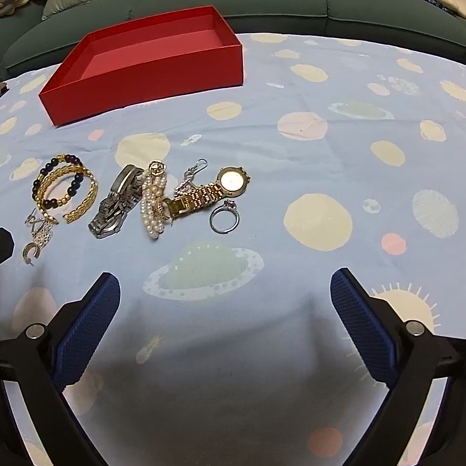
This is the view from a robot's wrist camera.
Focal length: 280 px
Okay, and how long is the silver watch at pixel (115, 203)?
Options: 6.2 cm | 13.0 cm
6.2 cm
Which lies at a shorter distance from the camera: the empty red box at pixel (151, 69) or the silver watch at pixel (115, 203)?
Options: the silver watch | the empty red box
the silver watch
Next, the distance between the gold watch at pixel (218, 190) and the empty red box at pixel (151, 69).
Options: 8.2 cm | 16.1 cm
16.1 cm
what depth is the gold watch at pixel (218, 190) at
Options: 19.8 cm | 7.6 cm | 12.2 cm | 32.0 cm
19.8 cm
